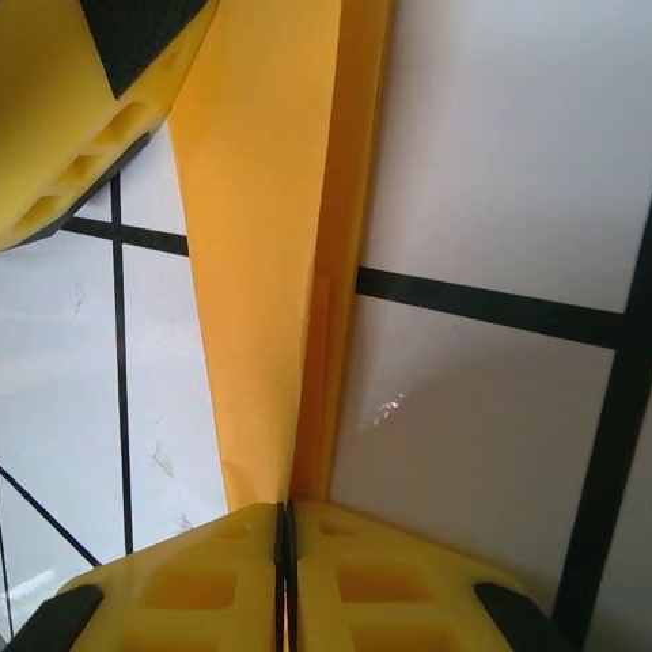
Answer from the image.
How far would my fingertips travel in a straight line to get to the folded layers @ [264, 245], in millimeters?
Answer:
49 millimeters
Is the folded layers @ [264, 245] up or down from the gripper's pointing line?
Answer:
up
